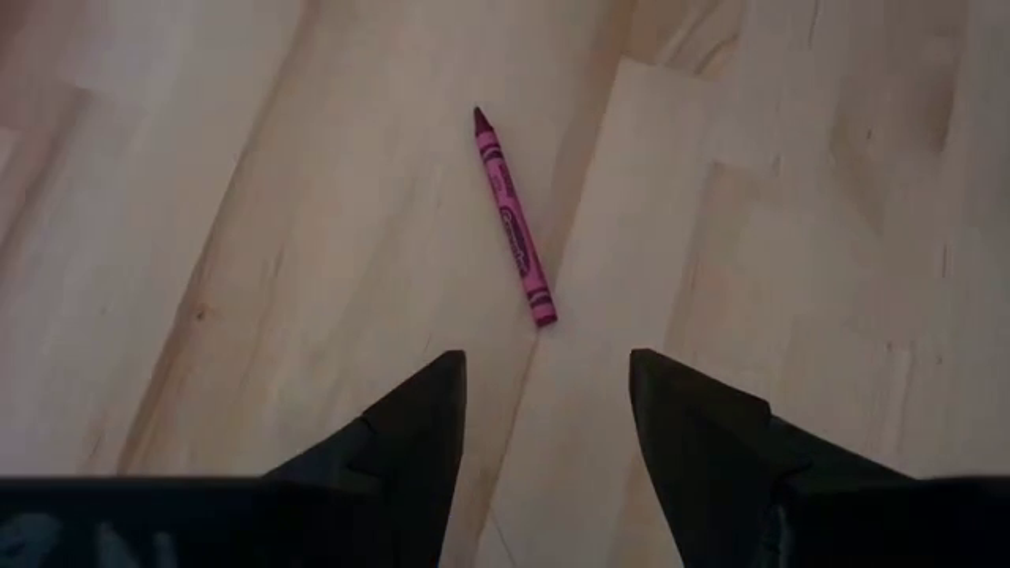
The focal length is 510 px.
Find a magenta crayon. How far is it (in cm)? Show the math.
Position in the image: (513, 220)
Edge pixels: (477, 107), (547, 323)
Size in the image = √((547 - 477)² + (323 - 107)²) = 227 px
Actual size ≈ 9.2 cm
Distance from the camera = focal length × actual size / size in the image = 510 × 9.2 / 227 = 20.7 cm
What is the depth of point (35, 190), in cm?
20.7
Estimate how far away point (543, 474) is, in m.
0.19
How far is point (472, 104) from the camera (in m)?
0.21
